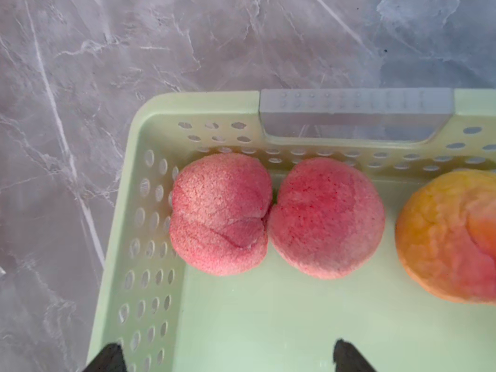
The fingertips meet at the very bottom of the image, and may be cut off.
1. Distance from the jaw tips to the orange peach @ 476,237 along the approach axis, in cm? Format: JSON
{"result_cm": 4.7}
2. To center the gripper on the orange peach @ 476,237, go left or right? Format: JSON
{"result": "right"}
